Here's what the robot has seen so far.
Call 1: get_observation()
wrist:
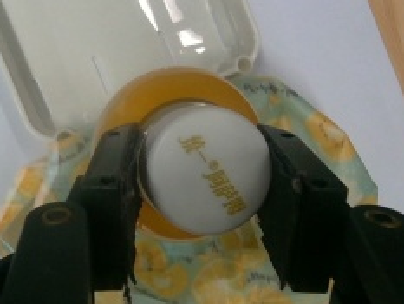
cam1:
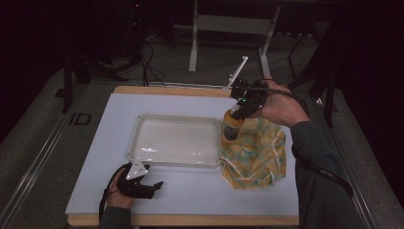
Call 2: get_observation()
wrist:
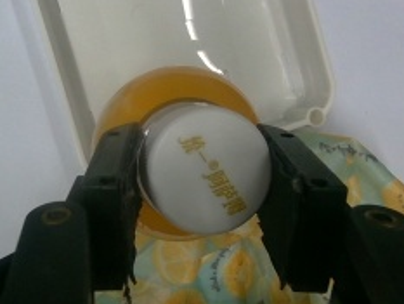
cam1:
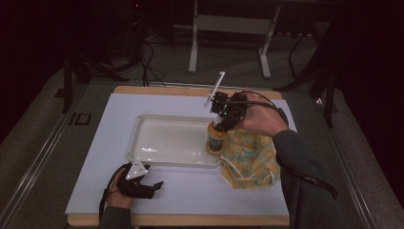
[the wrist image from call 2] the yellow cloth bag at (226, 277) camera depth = 335 mm
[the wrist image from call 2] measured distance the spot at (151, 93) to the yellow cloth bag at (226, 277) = 246 mm
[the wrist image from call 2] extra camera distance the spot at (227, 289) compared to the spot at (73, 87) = 45 mm
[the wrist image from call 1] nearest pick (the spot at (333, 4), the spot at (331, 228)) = The spot at (331, 228)
